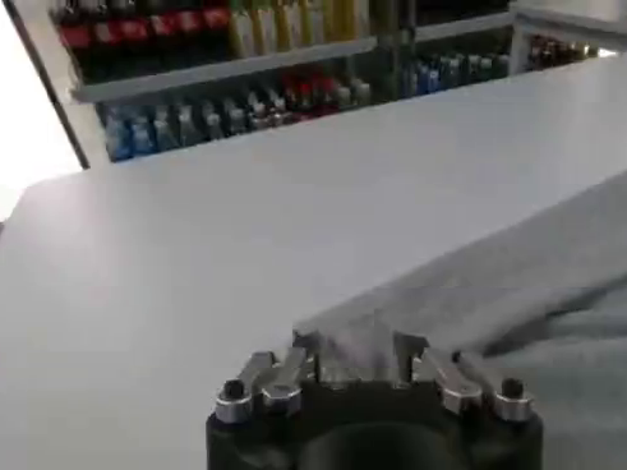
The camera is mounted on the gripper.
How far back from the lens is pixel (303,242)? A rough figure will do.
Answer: 38 cm from the camera.
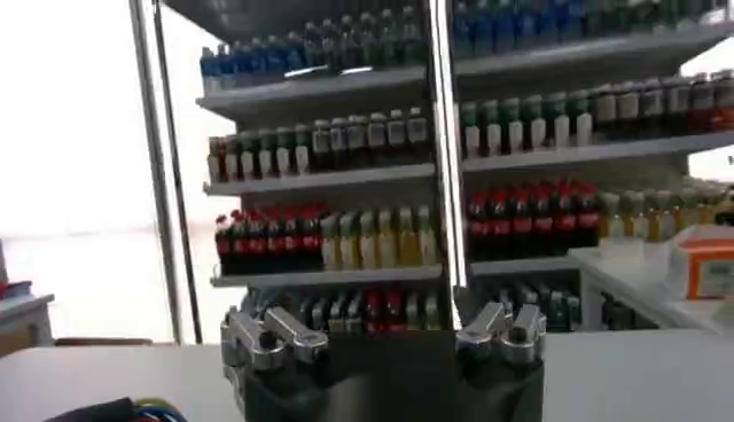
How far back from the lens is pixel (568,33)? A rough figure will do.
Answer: 128 cm from the camera.
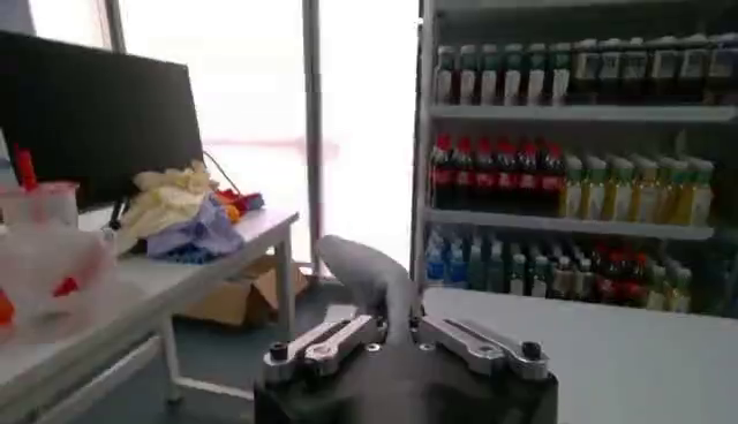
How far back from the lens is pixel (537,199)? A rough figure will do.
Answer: 129 cm from the camera.
